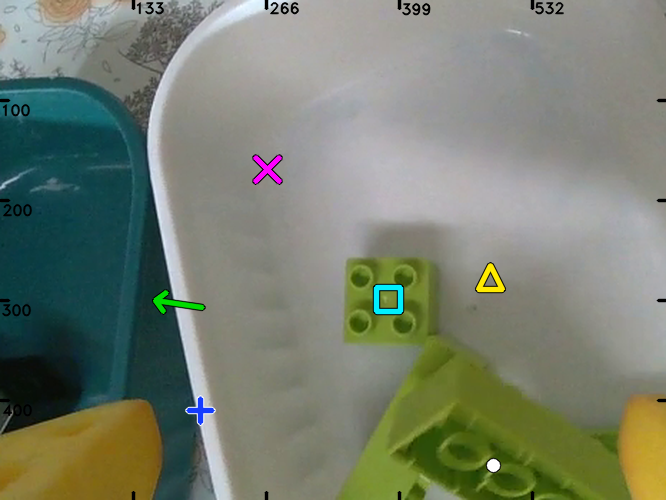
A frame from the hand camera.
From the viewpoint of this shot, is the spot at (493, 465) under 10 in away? yes
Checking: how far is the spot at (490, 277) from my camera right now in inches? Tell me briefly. I'd estimate 8.2 in.
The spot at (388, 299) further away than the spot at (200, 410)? yes
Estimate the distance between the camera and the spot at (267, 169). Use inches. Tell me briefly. 9.4 in.
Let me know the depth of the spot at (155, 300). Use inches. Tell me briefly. 7.8 in or so.
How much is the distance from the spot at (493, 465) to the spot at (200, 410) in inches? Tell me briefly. Approximately 3.4 in.
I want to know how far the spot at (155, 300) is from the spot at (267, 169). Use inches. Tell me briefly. roughly 2.9 in
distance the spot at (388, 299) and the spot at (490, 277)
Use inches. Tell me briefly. Approximately 1.6 in.
